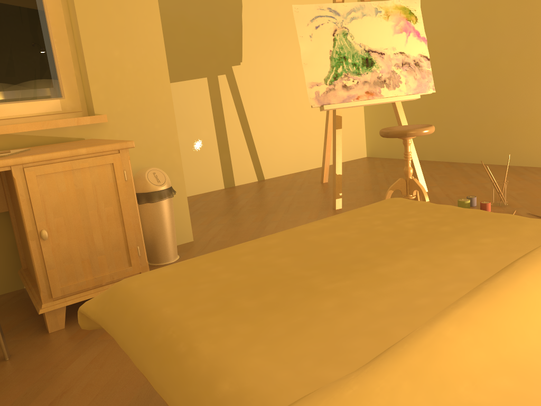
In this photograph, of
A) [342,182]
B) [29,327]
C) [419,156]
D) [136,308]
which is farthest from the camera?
[419,156]

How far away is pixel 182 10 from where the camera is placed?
4192 mm

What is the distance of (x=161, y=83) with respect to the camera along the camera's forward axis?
8.98 ft

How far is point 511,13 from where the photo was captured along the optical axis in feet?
13.1

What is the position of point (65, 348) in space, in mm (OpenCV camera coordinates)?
(-773, 548, 1765)

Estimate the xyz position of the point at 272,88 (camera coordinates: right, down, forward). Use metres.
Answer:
(0.02, -1.18, 4.83)

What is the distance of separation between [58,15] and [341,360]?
2496 mm

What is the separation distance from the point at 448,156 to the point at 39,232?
4056 millimetres

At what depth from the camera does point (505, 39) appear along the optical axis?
4.07 meters

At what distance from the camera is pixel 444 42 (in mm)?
4554

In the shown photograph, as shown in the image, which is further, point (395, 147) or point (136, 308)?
point (395, 147)

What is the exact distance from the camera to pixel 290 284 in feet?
3.45

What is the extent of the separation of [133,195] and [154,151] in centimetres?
79

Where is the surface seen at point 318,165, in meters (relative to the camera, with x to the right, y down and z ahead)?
(0.54, -0.42, 5.31)

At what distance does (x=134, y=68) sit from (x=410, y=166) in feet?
6.02

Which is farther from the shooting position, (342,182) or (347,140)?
(347,140)

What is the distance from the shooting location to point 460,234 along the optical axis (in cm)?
126

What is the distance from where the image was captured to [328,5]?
333 centimetres

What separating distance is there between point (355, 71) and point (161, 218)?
5.88ft

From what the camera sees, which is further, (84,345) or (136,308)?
(84,345)

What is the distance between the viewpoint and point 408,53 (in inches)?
138

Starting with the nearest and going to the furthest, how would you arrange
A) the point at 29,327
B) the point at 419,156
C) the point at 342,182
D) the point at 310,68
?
the point at 29,327 → the point at 310,68 → the point at 342,182 → the point at 419,156

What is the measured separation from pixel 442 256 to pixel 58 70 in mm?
2273
